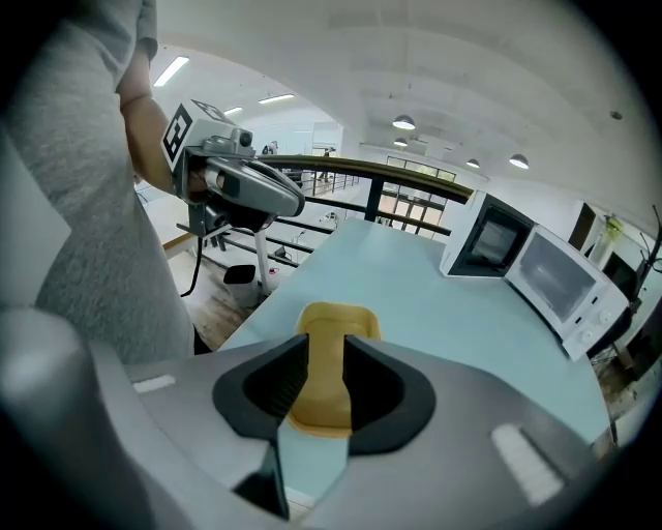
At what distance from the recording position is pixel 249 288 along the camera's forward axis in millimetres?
1017

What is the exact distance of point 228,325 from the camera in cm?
95.6

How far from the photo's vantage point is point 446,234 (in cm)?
70.0

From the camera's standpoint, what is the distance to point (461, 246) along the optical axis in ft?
1.08

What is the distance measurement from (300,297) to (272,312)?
6.3 centimetres

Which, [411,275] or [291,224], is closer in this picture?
[411,275]

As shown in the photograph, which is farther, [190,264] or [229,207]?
[190,264]

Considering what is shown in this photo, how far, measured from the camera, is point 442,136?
4.07m

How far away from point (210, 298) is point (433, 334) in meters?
1.46

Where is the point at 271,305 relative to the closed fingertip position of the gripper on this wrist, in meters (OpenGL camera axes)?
(-0.097, -0.037, -0.178)

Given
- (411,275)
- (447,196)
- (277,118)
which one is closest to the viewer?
(411,275)

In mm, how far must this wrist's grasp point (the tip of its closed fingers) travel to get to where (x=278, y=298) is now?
215

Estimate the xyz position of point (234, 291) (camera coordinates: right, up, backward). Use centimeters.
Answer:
(-62.9, -22.4, -97.6)

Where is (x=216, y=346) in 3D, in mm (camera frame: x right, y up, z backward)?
(-714, -573, -825)

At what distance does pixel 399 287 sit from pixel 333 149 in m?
6.11

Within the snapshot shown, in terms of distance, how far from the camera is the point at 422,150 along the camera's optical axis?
5.04 meters

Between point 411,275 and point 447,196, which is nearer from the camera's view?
point 411,275

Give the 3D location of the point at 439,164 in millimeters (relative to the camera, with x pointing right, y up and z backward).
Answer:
(4794, 4020, -5208)

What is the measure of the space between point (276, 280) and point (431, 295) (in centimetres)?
96.3

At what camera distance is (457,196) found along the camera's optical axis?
22.56 inches

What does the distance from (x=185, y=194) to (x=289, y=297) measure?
0.25 meters

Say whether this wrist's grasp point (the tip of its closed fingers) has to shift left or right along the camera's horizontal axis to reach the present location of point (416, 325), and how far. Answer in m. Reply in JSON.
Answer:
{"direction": "right", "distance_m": 0.184}

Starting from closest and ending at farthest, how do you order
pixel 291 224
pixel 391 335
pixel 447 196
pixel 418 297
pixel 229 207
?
pixel 229 207
pixel 391 335
pixel 418 297
pixel 447 196
pixel 291 224

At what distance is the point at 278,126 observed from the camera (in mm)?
4771

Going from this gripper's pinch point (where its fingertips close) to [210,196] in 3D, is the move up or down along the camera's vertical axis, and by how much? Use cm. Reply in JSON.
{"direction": "up", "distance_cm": 13.2}

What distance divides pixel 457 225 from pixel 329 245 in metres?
0.38

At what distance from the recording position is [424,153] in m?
5.12
